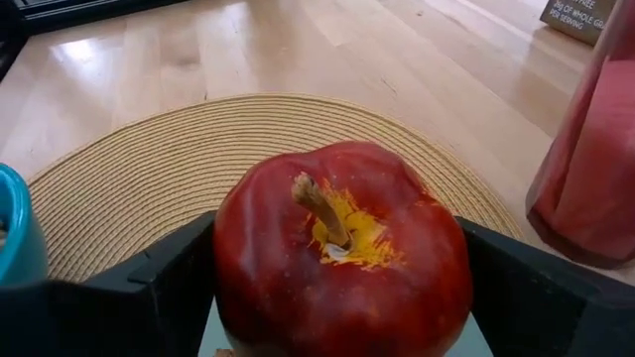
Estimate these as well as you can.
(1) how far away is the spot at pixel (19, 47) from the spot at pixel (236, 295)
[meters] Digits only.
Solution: 0.586
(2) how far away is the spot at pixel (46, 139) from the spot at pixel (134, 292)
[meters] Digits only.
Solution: 0.330
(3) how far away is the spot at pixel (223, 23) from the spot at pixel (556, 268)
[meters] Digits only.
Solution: 0.462
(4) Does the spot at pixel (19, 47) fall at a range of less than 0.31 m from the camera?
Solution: No
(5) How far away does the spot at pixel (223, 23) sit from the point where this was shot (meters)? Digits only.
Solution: 0.431
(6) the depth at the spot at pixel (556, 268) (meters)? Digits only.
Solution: 0.067
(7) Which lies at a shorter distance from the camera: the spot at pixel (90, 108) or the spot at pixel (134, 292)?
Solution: spot at pixel (134, 292)
